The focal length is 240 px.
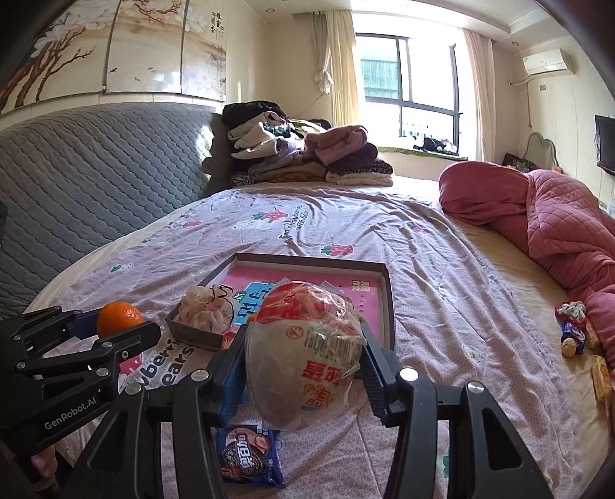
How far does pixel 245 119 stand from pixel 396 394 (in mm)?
1637

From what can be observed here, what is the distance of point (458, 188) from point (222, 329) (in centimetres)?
87.9

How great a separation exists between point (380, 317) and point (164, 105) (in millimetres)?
1312

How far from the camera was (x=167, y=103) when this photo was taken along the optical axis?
0.86 meters

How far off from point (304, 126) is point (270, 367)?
2.03 meters

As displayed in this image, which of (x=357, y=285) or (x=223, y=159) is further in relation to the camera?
(x=223, y=159)

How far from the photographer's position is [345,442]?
17.2cm

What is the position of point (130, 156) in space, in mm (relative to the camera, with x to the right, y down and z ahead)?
(-703, -455, 677)

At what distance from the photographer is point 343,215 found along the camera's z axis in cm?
71.5

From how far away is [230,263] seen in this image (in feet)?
1.51

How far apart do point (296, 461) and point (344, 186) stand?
1.20 meters

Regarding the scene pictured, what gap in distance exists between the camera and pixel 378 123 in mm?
2775

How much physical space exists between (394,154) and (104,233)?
2.86m

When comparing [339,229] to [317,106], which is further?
[317,106]

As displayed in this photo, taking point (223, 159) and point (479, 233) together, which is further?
point (223, 159)

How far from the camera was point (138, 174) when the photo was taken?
2.413 ft

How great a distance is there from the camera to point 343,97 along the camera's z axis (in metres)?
2.10

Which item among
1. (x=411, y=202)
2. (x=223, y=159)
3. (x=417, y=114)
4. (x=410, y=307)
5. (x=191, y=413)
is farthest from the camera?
(x=417, y=114)

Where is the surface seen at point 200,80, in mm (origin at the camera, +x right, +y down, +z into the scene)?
(-757, -1364, 1167)

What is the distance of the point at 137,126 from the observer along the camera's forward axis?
67.6 centimetres

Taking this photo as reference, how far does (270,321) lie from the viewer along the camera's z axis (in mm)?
92

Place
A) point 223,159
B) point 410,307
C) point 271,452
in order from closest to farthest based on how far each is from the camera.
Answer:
point 271,452 < point 410,307 < point 223,159

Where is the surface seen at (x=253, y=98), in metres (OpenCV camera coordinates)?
(-0.549, -1.804, 1.987)
